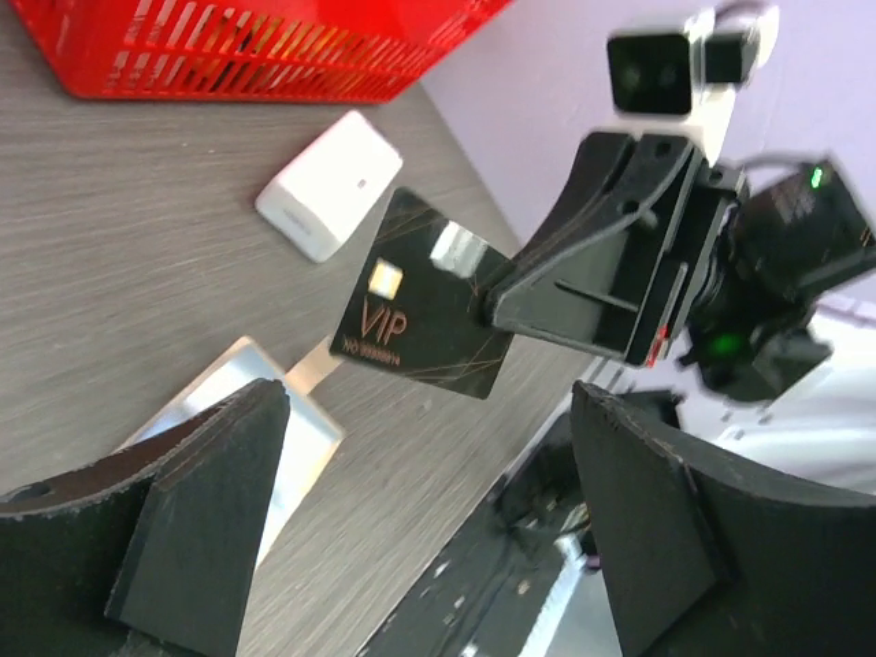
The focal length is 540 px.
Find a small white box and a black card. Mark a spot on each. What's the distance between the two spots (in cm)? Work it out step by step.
Small white box: at (320, 197), depth ≈ 43.5 cm
Black card: at (412, 322), depth ≈ 17.7 cm
Gap across the image ≈ 13.7 cm
Depth gap = 43.5 - 17.7 = 25.8 cm
Straight-line distance = sqrt(gap across the image^2 + depth gap^2) = sqrt(13.7^2 + 25.8^2) = 29.2 cm
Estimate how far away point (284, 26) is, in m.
0.403
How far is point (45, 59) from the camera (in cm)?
36.6
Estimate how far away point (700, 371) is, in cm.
33.5
